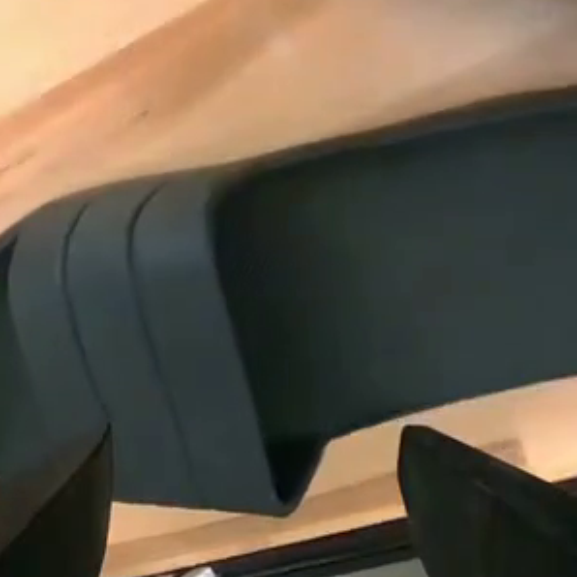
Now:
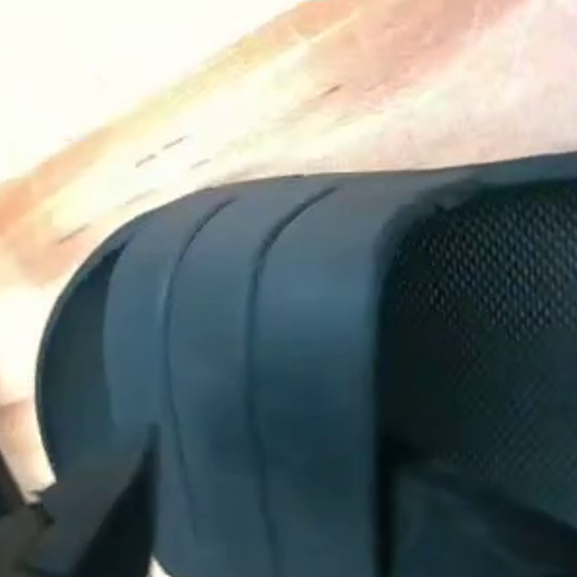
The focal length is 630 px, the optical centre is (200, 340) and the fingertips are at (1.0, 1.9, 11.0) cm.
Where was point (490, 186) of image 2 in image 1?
[271, 169]
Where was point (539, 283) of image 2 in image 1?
[306, 236]
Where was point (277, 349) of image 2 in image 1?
[158, 289]
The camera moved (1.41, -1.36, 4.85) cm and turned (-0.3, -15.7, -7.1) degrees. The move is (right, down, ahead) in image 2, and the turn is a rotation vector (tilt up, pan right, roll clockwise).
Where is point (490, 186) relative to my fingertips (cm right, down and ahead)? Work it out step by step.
Match in image 1: (271, 169)
Lens distortion: too large to triangulate
Depth: about 10.3 cm
Right of the camera = (x - centre x) * depth / focal length = (490 - 200) * 10.3 / 630 = 4.7 cm
Down from the camera = (y - centre y) * depth / focal length = (186 - 340) * 10.3 / 630 = -2.5 cm
Offset = (right, down, depth) - fingertips = (4.7, -2.5, 10.3) - (1.0, 1.9, 11.0) = (3.7, -4.4, -0.7) cm
Would the fingertips close on that exact spot? no
